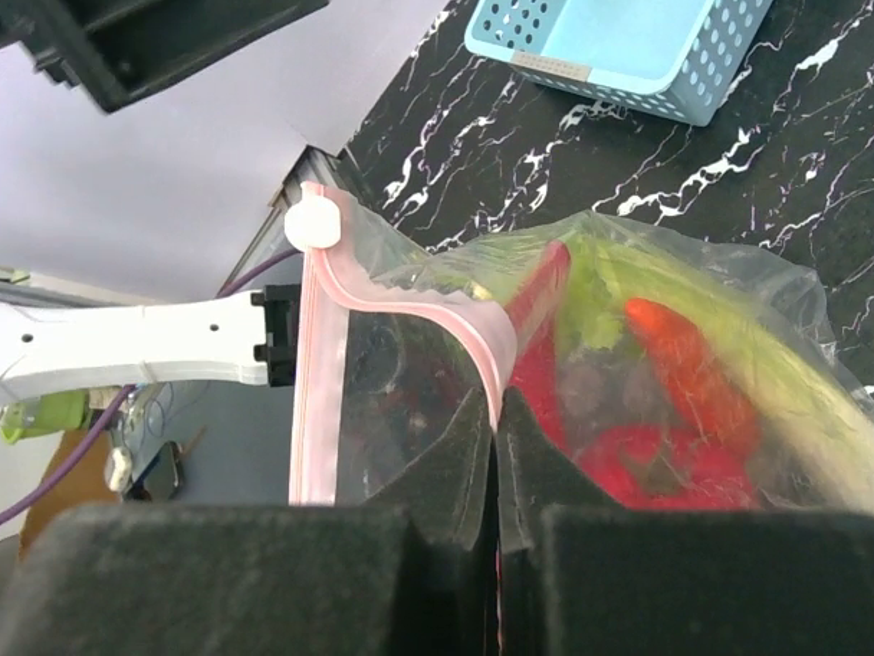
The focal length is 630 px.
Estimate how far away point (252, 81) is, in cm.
67.5
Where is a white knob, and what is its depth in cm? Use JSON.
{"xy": [312, 223], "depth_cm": 18.8}
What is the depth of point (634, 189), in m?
0.49
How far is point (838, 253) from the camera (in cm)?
38.9
